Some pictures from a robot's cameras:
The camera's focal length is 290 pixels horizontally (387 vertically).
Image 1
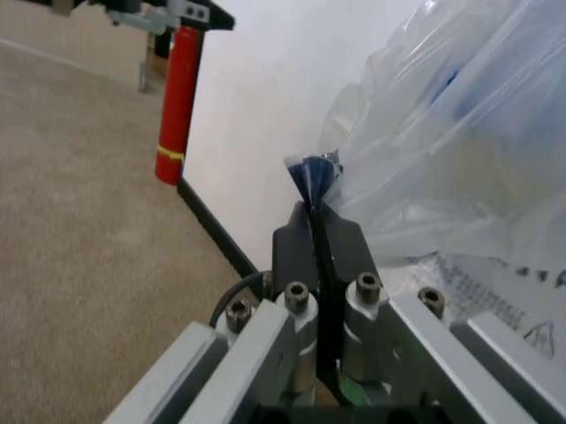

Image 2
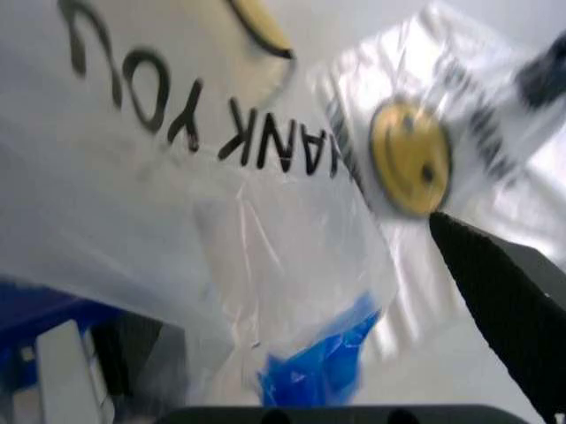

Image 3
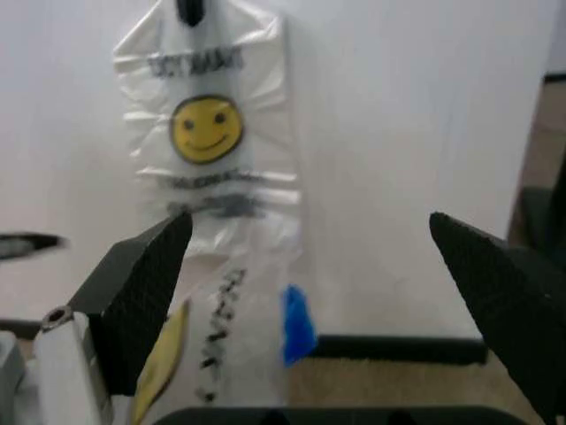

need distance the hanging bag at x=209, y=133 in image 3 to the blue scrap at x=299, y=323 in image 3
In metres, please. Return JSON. {"result_m": 0.277}
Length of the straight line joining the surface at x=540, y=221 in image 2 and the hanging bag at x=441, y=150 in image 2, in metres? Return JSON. {"result_m": 0.109}
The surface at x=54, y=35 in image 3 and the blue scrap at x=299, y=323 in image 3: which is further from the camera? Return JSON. {"result": "surface at x=54, y=35 in image 3"}
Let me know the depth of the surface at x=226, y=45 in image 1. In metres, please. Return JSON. {"result_m": 0.795}
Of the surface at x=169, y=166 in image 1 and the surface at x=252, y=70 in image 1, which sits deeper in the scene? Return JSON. {"result": "surface at x=169, y=166 in image 1"}
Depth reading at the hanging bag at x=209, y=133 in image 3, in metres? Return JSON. {"result_m": 0.485}
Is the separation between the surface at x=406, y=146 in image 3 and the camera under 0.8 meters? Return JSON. {"result": true}
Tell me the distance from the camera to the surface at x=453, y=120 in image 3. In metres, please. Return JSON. {"result_m": 0.451}
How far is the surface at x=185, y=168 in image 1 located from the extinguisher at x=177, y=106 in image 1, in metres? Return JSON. {"result_m": 0.156}
